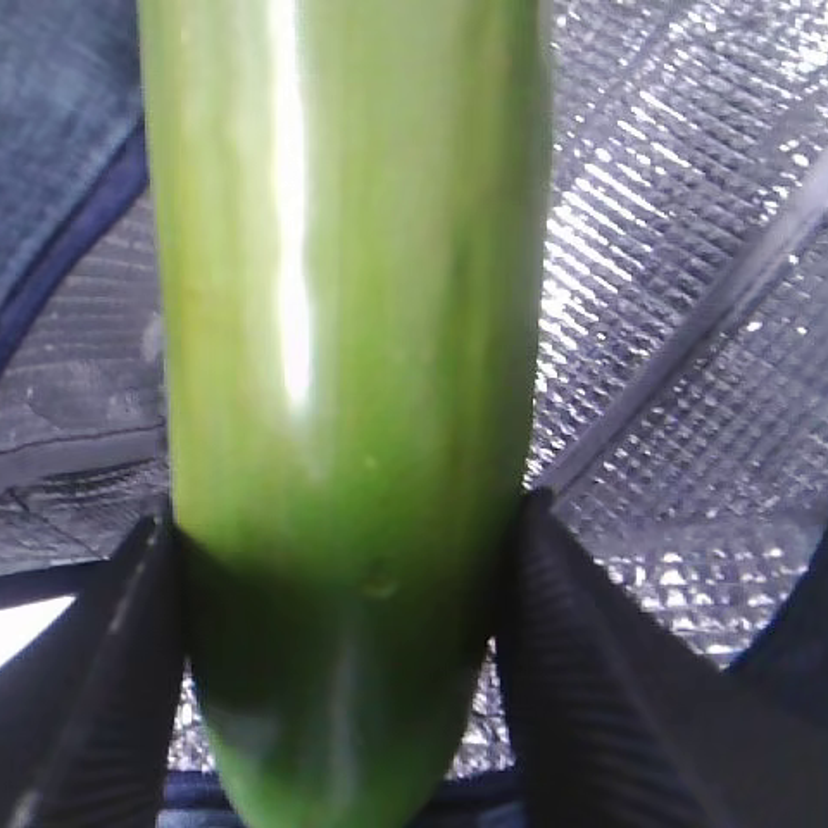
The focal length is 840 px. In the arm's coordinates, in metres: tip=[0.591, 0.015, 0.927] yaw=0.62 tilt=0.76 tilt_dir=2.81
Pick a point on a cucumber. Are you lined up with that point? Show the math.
Cucumber: at (332, 259)
Where the gripper would land if lowered straight down: (342, 560)
Error right in the image: about 0.018 m
Error up in the image: about 0.032 m
Image right, in the arm's axes = (cos(yaw), sin(yaw)) = (cos(0.62), sin(0.62)) = (0.814, 0.581)
Image up, in the arm's axes = (-sin(yaw), cos(yaw)) = (-0.581, 0.814)
Move = error right * image right + error up * image up = 0.018 * (0.814, 0.581) + 0.032 * (-0.581, 0.814) = (-0.004, 0.037) m
Goal = tip + move = (0.591, 0.015) + (-0.004, 0.037) = (0.587, 0.052) m
Distance to move = sqrt((-0.004)^2 + 0.037^2) = 0.037 m
Lined up (within 0.02 m)? 0.037 >= 0.02, so no
